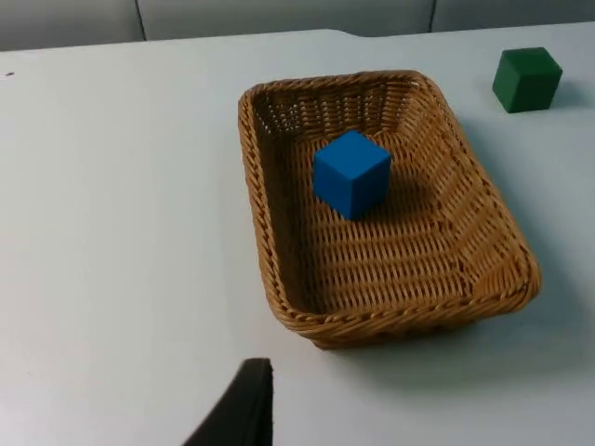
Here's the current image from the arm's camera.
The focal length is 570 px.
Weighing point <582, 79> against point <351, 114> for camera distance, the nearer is point <351, 114>.
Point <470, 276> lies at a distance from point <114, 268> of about thirty centimetres.
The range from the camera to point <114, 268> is fifty centimetres.
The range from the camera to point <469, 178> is forty-nine centimetres.
